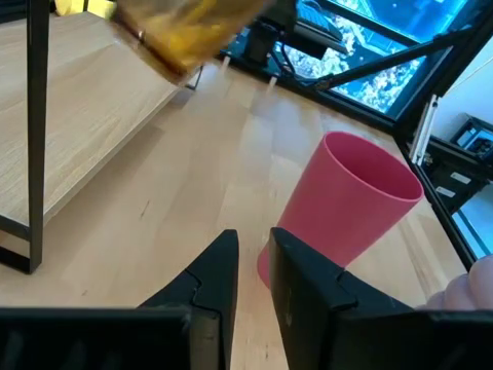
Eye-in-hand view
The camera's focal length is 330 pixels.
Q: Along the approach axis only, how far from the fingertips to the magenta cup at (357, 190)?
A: 9.5 centimetres
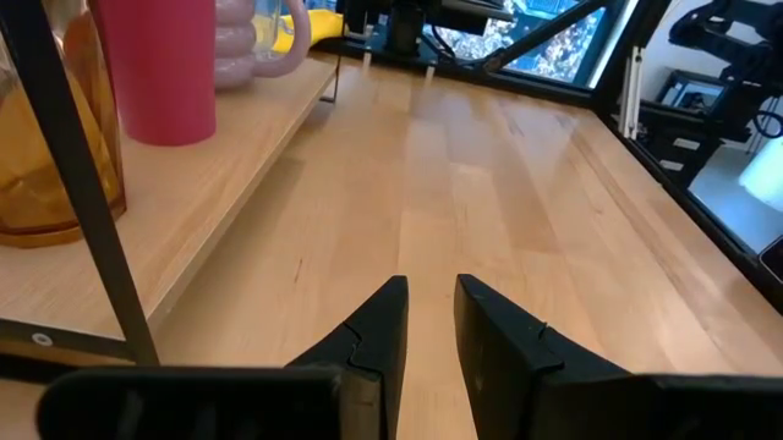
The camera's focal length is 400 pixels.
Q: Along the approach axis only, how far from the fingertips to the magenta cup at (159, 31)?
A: 16.4 centimetres
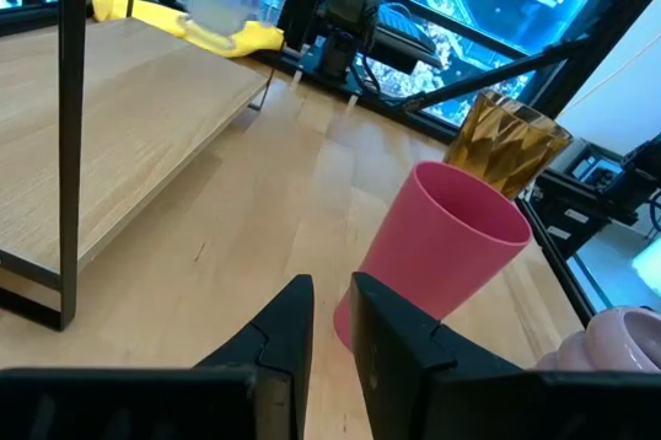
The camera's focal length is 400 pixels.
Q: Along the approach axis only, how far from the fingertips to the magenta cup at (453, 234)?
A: 9.5 centimetres
